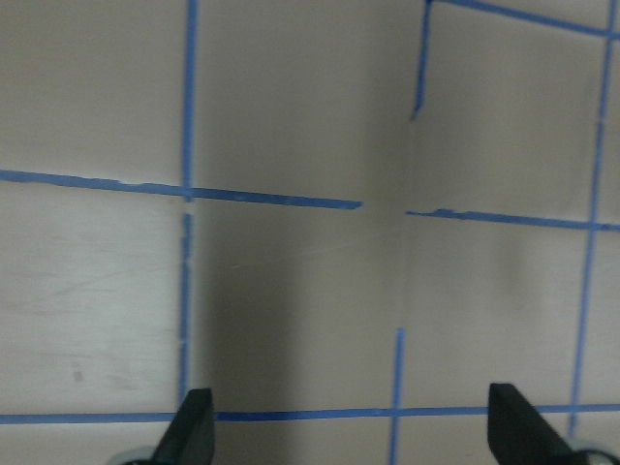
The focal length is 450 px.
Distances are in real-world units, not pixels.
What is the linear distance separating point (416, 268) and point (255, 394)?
229 millimetres

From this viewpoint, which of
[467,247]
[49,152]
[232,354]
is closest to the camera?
[49,152]

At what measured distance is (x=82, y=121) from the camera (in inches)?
16.76

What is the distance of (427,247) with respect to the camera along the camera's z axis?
51.9cm

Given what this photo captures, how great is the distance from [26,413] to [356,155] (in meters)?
0.427

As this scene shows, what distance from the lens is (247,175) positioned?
0.465m

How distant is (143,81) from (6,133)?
0.433 feet

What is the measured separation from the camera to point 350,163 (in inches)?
19.13

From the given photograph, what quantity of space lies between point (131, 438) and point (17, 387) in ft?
0.403

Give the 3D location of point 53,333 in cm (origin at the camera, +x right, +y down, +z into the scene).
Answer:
(-26.2, 10.1, 44.8)

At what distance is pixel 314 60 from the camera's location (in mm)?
462

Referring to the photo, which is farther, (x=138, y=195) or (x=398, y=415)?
(x=398, y=415)

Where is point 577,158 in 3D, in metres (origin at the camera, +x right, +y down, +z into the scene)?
(0.312, -0.088, 0.543)

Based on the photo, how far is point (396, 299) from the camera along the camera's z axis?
0.520 m

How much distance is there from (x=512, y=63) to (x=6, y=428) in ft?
2.163

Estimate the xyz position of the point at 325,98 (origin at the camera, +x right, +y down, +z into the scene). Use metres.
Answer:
(0.008, -0.139, 0.471)

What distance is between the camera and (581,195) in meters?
0.552

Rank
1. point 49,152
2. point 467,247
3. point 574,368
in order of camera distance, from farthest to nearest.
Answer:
point 574,368
point 467,247
point 49,152

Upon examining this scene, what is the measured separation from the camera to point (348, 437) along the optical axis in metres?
0.529

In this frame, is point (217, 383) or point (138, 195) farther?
point (217, 383)

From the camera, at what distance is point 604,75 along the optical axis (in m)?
0.534

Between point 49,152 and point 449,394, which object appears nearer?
point 49,152

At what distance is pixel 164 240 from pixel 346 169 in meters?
0.203
